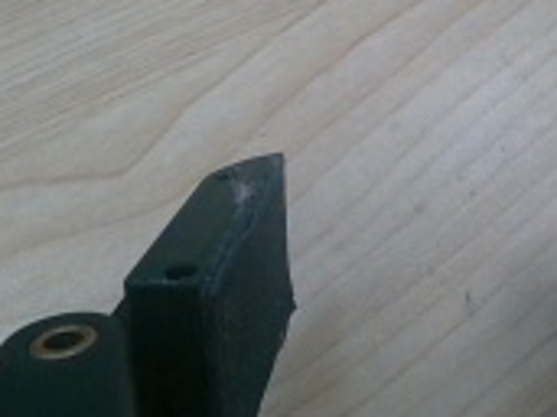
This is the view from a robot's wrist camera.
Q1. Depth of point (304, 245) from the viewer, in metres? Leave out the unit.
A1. 0.125

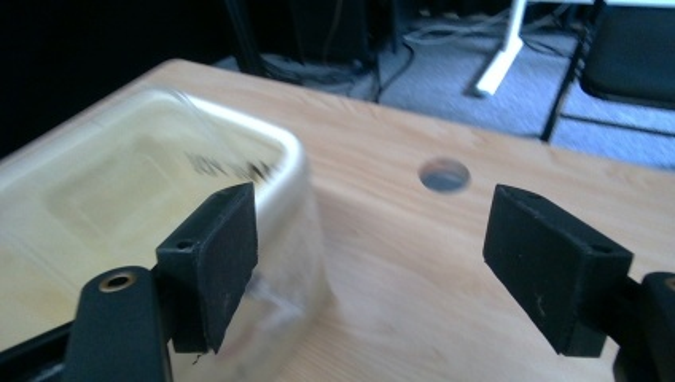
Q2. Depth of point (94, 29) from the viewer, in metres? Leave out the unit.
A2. 1.246

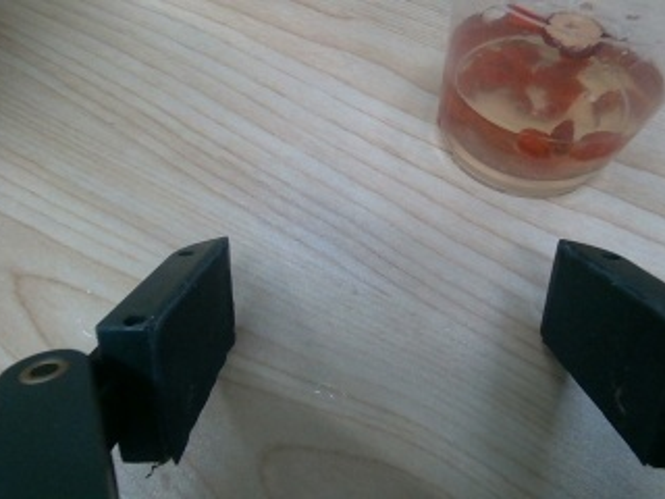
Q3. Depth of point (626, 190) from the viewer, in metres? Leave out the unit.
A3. 0.121

